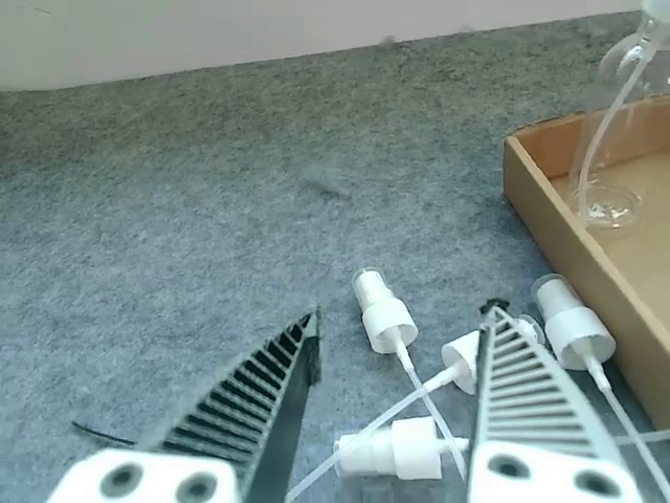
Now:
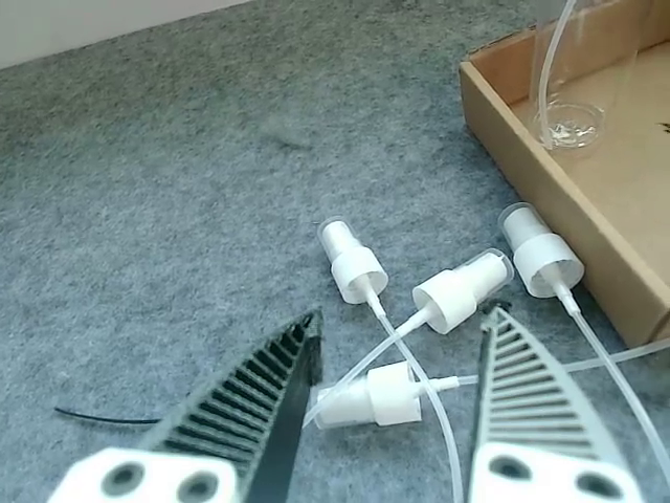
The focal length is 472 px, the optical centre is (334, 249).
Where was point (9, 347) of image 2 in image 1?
[33, 356]
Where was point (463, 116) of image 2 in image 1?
[501, 186]
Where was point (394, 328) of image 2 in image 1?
[421, 382]
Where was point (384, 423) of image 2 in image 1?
[404, 477]
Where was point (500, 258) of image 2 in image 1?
[532, 325]
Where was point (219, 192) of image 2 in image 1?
[256, 229]
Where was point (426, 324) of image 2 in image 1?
[453, 382]
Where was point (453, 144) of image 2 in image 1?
[490, 210]
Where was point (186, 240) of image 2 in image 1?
[220, 271]
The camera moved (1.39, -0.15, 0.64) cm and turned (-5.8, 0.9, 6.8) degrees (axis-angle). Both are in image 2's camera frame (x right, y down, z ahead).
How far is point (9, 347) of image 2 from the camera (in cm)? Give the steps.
In image 1: (33, 356)
Lens distortion: small
With the camera's turn undone = (33, 356) rotated by (5.8, -0.9, -6.8) degrees = (41, 342)
Shift in x = 41 - 9 = 32 px
Pixels from centre = 41 - 334 = -293 px
Depth = (focal length * move right - pixels from centre * move ahead) / shift = (472 * 1.39 - (-293) * 0.64) / 32 = (656.08 - (-187.52)) / 32 = 843.6 / 32 = 26.4 cm
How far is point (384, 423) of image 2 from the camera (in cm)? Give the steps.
In image 1: (404, 477)
Lens distortion: small
With the camera's turn undone = (404, 477) rotated by (5.8, -0.9, -6.8) degrees = (416, 411)
Shift in x = 416 - 384 = 32 px
Pixels from centre = 416 - 334 = 82 px
Depth = (focal length * move right - pixels from centre * move ahead) / shift = (472 * 1.39 - 82 * 0.64) / 32 = (656.08 - 52.48) / 32 = 603.6 / 32 = 18.9 cm
